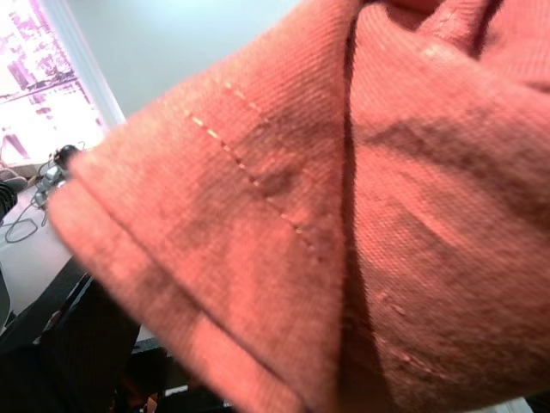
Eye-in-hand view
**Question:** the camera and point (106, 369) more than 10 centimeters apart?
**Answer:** No.

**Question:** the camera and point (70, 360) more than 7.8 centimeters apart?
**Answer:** No.

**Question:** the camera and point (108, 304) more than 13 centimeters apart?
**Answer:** No.

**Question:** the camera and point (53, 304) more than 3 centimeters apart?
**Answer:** Yes.

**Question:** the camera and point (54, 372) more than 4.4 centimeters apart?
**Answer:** Yes.

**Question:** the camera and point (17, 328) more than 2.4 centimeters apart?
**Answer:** Yes.

